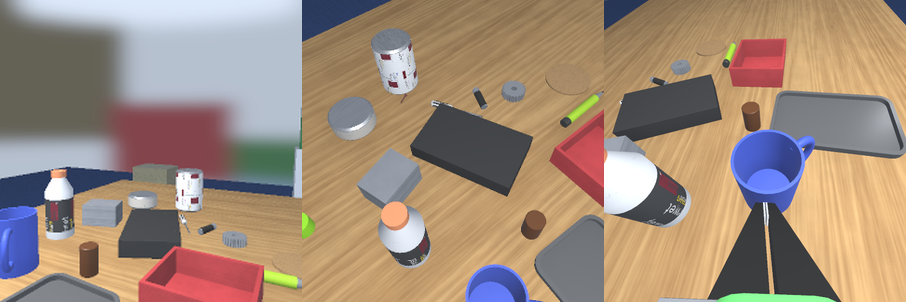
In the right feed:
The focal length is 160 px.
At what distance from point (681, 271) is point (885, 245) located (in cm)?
23.3

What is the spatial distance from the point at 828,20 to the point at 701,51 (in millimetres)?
418

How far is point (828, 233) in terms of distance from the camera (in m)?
0.191

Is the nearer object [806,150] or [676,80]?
[806,150]

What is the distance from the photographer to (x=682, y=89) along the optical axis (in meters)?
0.320

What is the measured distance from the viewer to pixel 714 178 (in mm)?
243

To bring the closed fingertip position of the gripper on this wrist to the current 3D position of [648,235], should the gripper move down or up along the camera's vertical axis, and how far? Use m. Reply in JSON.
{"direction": "down", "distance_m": 0.059}

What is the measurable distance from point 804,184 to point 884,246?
0.107 m

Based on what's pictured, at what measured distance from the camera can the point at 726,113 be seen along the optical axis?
320mm

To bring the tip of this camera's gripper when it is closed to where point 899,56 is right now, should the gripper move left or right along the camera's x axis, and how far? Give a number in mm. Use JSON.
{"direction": "right", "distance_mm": 332}

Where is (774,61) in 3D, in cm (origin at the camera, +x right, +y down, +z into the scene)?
(5.0, -22.6, 40.4)

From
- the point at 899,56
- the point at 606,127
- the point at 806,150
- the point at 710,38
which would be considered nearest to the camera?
the point at 806,150

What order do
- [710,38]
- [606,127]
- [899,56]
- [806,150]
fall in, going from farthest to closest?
[710,38] → [899,56] → [606,127] → [806,150]

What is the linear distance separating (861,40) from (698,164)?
52.6cm

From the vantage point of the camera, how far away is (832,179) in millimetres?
226

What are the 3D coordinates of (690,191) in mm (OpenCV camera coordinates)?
(-95, 60, 234)

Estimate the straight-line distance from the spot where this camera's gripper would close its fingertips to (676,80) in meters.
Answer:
0.395

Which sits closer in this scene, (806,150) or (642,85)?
(806,150)

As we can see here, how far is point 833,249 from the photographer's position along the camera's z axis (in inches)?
7.16

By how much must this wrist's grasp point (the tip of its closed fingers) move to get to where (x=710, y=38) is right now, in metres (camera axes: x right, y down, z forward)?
(-0.153, -0.415, 0.373)

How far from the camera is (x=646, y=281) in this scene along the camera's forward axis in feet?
0.590

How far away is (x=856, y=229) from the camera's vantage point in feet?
0.626

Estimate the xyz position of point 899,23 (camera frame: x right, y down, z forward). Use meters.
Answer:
(0.422, -0.373, 0.467)

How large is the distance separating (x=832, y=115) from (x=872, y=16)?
485mm

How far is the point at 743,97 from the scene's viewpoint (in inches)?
13.46

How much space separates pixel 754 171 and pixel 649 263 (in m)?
0.168
